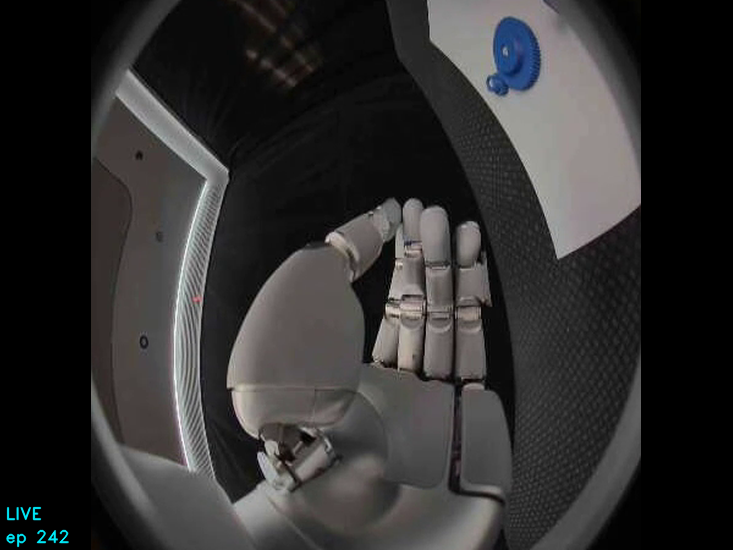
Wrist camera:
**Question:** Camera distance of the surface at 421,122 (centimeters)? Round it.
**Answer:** 74 centimeters

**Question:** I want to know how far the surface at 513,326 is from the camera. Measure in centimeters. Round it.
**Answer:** 21 centimeters

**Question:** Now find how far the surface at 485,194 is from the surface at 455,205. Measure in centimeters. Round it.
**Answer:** 34 centimeters

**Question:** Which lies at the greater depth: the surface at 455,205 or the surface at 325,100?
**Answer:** the surface at 325,100

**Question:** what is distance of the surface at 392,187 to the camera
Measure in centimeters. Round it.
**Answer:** 70 centimeters

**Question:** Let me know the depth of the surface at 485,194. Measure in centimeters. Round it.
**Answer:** 23 centimeters

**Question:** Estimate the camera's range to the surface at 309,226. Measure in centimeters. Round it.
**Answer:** 78 centimeters

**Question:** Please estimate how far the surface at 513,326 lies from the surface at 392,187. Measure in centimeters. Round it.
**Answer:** 63 centimeters

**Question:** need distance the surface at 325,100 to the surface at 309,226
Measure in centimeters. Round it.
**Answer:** 94 centimeters

